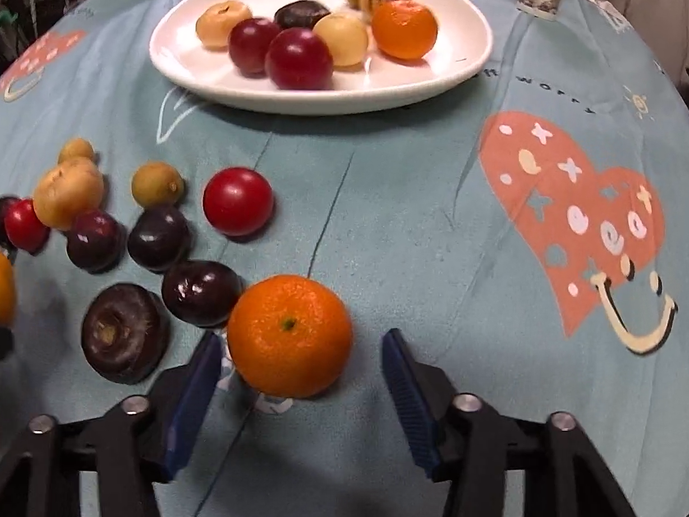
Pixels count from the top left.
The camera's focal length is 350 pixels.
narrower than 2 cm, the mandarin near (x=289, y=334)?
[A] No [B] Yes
[A]
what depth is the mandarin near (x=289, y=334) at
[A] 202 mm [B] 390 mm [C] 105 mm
[C]
